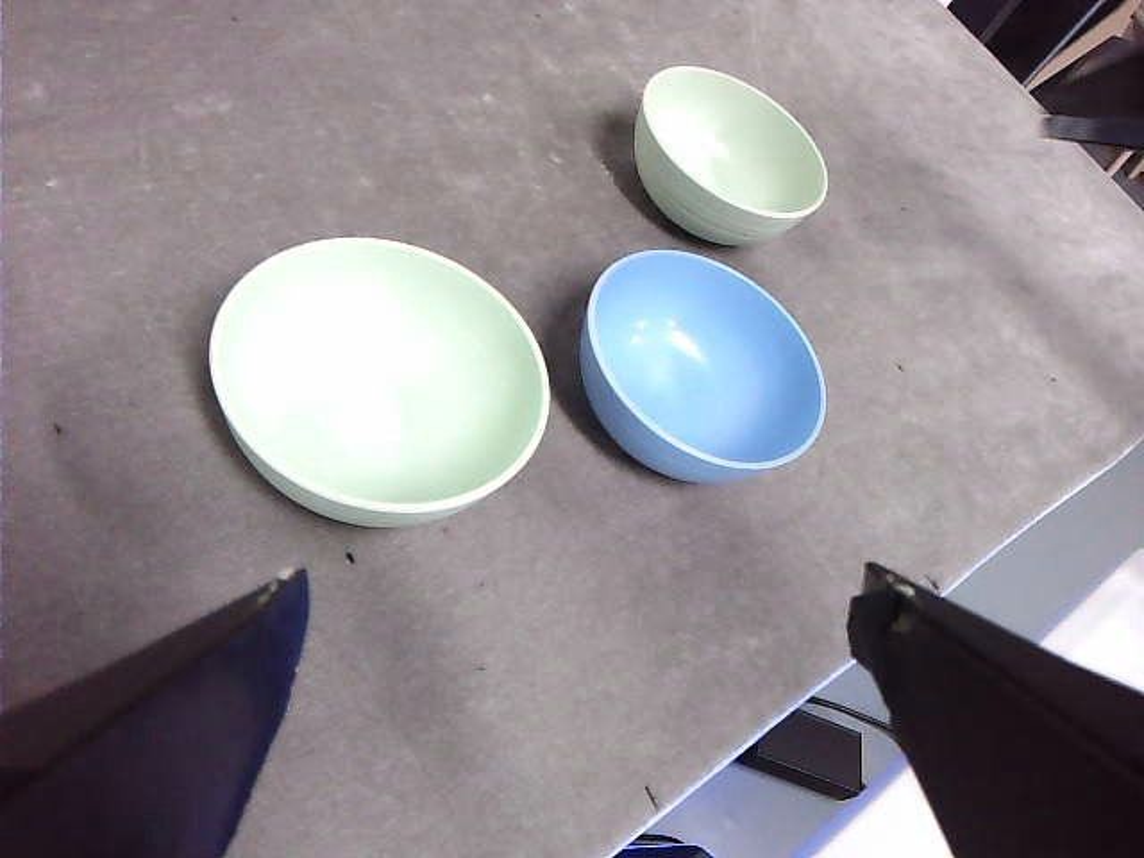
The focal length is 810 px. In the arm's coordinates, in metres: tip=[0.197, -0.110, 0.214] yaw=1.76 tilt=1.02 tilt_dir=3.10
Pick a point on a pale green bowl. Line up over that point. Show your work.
Pale green bowl: at (379, 376)
Going straight down, the gripper lands at: (385, 827)
Error right in the image: about -0.031 m
Error up in the image: about 0.189 m
Image right, in the arm's axes = (cos(yaw), sin(yaw)) = (cos(1.76), sin(1.76)) = (-0.188, 0.982)
Image up, in the arm's axes = (-sin(yaw), cos(yaw)) = (-0.982, -0.188)
Move = error right * image right + error up * image up = -0.031 * (-0.188, 0.982) + 0.189 * (-0.982, -0.188) = (-0.180, -0.066) m
Target = tip + move = (0.197, -0.110) + (-0.180, -0.066) = (0.017, -0.176) m
Length of the move = sqrt((-0.180)^2 + (-0.066)^2) = 0.192 m
Lined up before the move (within 0.02 m)? 0.192 >= 0.02, so no
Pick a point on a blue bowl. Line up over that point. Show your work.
Blue bowl: at (701, 374)
Going straight down, the gripper lands at: (385, 827)
Error right in the image: about 0.145 m
Error up in the image: about 0.241 m
Image right, in the arm's axes = (cos(yaw), sin(yaw)) = (cos(1.76), sin(1.76)) = (-0.188, 0.982)
Image up, in the arm's axes = (-sin(yaw), cos(yaw)) = (-0.982, -0.188)
Move = error right * image right + error up * image up = 0.145 * (-0.188, 0.982) + 0.241 * (-0.982, -0.188) = (-0.264, 0.097) m
Target = tip + move = (0.197, -0.110) + (-0.264, 0.097) = (-0.067, -0.013) m
Length of the move = sqrt((-0.264)^2 + 0.097^2) = 0.281 m
Lined up before the move (within 0.02 m)? 0.281 >= 0.02, so no
